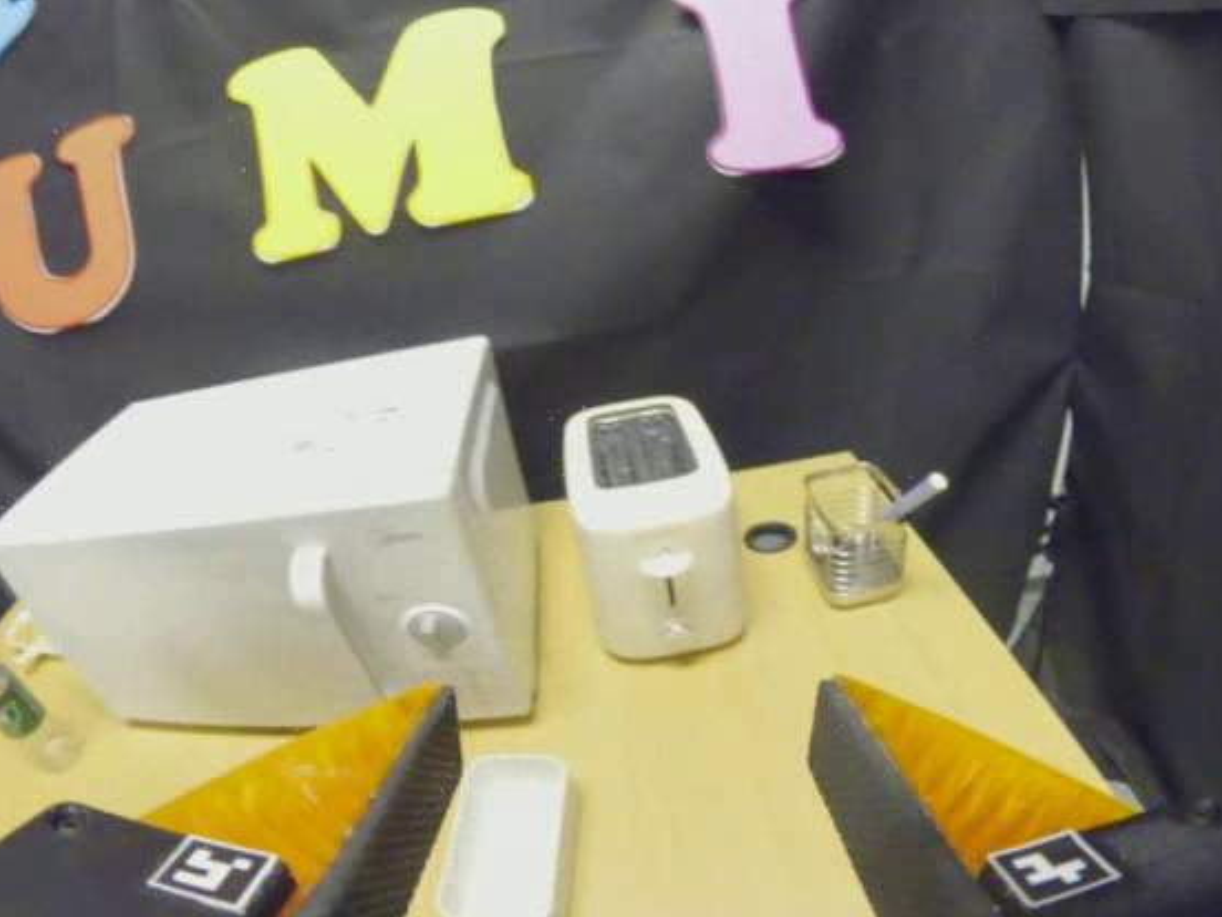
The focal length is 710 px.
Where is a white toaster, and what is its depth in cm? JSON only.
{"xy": [654, 528], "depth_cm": 51.2}
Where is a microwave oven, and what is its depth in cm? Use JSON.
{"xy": [291, 539], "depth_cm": 41.8}
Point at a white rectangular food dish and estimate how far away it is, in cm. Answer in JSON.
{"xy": [508, 845], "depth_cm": 38.9}
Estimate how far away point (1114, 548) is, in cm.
87.3
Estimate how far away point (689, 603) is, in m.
0.541
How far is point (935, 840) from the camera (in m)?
0.073
